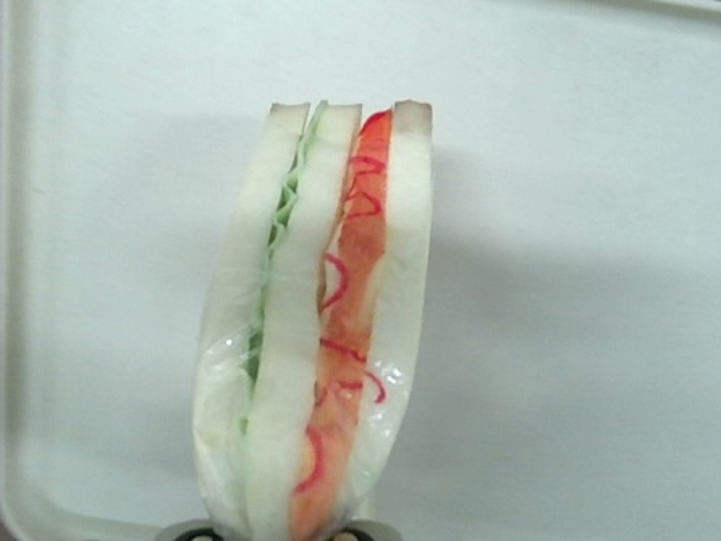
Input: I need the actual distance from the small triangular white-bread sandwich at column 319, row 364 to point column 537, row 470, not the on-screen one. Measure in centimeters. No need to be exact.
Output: 19
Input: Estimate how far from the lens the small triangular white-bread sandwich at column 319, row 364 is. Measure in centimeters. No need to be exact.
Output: 12
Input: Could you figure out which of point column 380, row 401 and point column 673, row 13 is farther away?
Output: point column 673, row 13
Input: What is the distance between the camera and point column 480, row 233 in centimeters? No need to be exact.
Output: 25
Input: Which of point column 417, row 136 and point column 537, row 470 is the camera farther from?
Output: point column 537, row 470
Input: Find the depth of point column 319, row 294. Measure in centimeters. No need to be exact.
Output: 12
